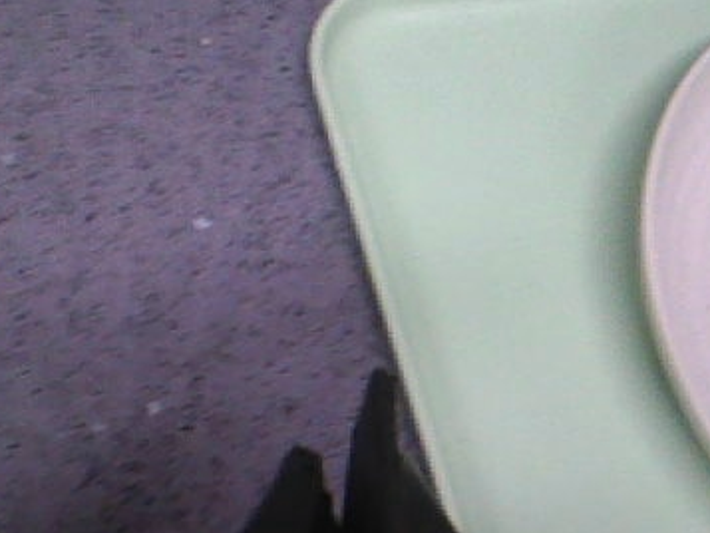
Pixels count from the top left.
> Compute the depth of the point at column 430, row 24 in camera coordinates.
It's 33 centimeters away.
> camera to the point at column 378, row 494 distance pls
Maybe 11 centimeters.
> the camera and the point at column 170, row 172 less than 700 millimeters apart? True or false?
true
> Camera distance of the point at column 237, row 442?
The camera is 27 centimeters from the point at column 237, row 442.
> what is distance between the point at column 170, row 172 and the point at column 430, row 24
Looks like 10 centimeters.
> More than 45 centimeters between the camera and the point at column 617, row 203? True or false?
false
